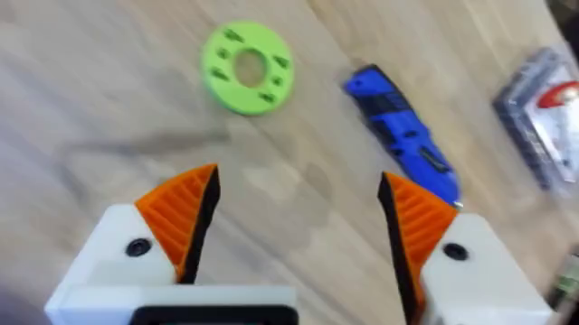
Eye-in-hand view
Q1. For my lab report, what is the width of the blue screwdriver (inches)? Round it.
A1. 2 inches.

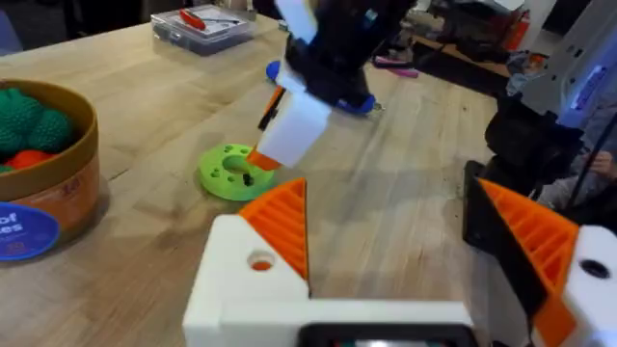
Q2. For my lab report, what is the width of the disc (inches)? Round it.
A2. 3 inches.

